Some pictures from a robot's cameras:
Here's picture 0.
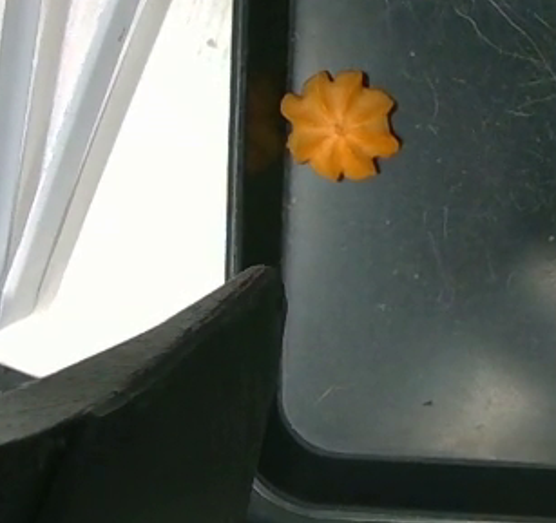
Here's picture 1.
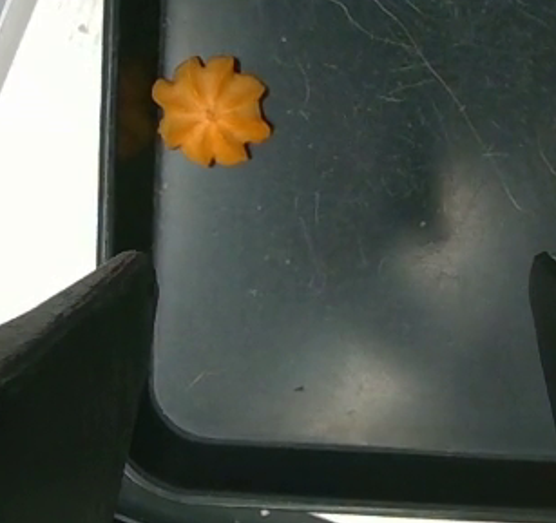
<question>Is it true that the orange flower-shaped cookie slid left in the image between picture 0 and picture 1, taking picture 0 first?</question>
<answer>yes</answer>
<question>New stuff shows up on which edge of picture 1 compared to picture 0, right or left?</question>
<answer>right</answer>
